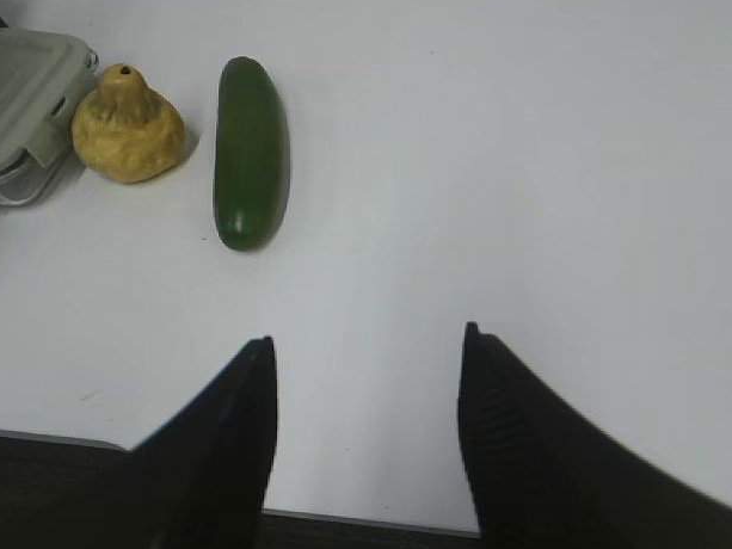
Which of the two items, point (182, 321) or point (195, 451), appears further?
point (182, 321)

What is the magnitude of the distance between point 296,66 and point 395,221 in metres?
0.188

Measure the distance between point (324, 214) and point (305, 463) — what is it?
0.566 feet

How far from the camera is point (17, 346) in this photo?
1.218ft

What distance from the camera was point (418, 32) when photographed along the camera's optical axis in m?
0.520

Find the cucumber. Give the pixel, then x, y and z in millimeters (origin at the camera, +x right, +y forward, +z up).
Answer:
(248, 149), at (-81, 402, 86)

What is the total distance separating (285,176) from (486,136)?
0.516ft

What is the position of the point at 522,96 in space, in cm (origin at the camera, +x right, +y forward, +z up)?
(12.7, 47.1, 14.5)

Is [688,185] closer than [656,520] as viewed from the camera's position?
No

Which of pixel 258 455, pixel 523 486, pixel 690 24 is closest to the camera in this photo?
pixel 523 486

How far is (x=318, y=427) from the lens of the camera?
0.336 m

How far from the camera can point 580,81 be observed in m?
0.477

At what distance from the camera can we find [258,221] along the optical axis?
382 millimetres

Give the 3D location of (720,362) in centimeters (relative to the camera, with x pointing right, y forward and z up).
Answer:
(20.8, 34.5, -5.1)

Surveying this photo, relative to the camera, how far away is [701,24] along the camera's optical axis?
0.508m

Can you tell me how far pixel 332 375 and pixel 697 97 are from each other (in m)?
0.364

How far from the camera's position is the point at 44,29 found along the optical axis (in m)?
0.544

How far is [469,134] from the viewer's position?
1.482 ft
